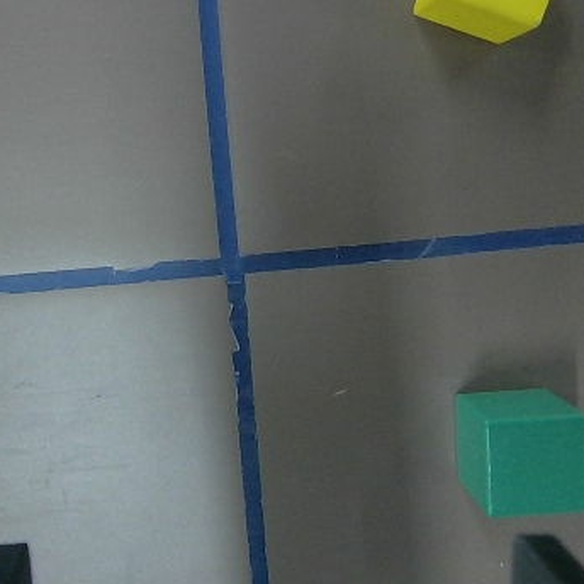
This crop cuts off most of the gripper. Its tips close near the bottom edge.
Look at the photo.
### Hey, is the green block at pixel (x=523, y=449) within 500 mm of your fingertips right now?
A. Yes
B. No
A

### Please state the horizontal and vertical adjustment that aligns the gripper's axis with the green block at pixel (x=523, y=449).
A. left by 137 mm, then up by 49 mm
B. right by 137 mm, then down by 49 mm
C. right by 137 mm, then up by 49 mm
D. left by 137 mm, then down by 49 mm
B

